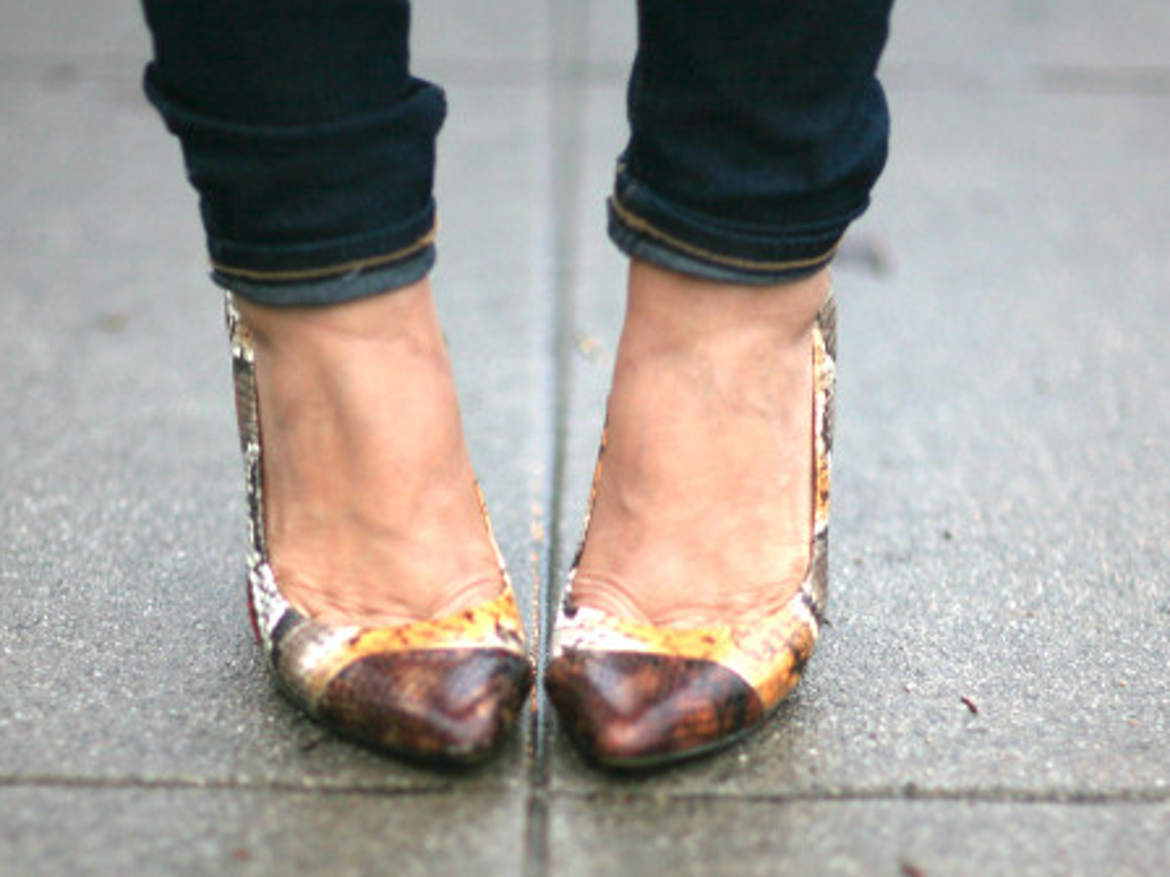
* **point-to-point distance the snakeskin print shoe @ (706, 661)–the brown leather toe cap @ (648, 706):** 1.3in.
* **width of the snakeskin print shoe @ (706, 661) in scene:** 3.6in.
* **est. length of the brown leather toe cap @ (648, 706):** 3.0in.
